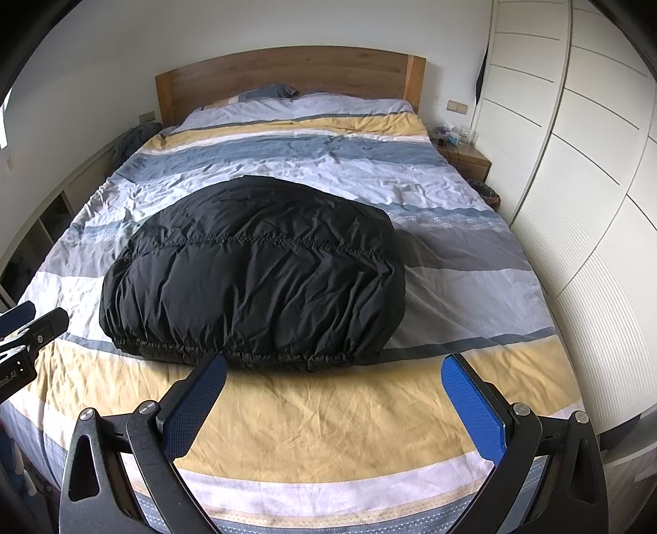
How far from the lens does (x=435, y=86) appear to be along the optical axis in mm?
1289

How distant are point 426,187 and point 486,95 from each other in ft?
4.42

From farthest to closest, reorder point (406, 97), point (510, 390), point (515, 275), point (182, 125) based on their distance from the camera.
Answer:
point (406, 97), point (182, 125), point (515, 275), point (510, 390)

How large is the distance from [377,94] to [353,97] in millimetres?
247

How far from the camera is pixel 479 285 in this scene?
49.8cm

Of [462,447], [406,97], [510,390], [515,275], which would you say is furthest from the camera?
[406,97]

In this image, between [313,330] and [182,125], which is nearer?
[313,330]

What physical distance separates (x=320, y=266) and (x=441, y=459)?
34.0 centimetres

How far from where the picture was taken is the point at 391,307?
342 millimetres

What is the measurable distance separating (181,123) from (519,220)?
7.769 feet

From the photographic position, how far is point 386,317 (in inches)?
13.09

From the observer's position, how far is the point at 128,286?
1.025 feet

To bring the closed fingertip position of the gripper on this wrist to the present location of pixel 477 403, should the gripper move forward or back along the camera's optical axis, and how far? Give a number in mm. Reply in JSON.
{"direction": "back", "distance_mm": 54}

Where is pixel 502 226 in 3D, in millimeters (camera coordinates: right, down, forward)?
(520, -167, 649)

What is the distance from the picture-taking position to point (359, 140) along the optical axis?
1056 mm

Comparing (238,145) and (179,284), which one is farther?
(238,145)

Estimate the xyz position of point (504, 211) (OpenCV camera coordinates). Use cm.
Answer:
(108.2, -44.3, 131.4)

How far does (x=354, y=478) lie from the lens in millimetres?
266

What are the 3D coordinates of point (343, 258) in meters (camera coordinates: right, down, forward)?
(0.012, -0.032, 0.371)

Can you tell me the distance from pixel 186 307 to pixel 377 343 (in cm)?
26.5

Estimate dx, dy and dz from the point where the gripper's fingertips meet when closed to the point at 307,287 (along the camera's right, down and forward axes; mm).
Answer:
(-36, -28, 202)

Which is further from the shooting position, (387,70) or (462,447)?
(387,70)

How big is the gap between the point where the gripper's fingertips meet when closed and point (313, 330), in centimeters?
18.6

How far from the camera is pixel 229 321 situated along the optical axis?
0.30m

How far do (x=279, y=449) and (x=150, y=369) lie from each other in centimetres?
26.6

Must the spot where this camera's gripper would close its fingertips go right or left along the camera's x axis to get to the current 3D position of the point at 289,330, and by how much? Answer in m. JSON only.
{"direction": "left", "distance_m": 0.057}

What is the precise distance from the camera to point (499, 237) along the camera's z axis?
0.61 meters
